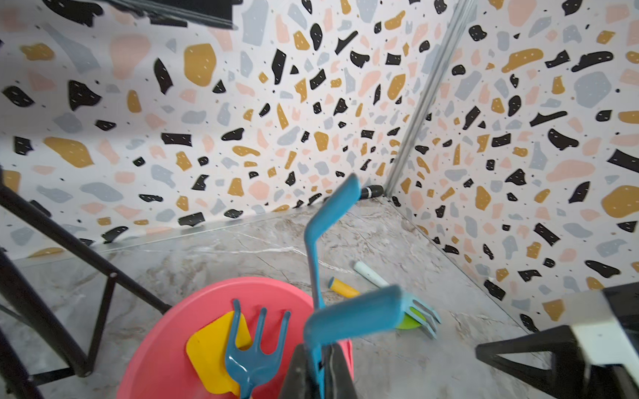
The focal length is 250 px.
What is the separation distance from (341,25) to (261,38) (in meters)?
0.18

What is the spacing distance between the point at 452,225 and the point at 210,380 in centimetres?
72.3

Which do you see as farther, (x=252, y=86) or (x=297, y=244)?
(x=297, y=244)

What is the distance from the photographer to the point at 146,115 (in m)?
0.45

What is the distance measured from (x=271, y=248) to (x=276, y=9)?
44.6 cm

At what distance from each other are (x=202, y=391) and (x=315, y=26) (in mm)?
612

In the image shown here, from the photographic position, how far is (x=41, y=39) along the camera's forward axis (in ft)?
1.14

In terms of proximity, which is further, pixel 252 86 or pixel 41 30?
pixel 252 86

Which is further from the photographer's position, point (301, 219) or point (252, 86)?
point (301, 219)

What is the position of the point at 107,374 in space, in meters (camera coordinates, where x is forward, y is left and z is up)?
(0.341, 0.303, -0.235)

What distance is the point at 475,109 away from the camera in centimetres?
67.0

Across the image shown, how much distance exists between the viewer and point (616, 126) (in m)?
0.48

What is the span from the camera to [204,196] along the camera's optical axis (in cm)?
57.6

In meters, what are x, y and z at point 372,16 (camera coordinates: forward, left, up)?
(0.573, -0.117, 0.374)

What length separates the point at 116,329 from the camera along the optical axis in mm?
387

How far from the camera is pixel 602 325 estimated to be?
137 mm

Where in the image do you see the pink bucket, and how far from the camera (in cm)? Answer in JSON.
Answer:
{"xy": [149, 353], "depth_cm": 22.7}

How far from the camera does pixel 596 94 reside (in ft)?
1.64
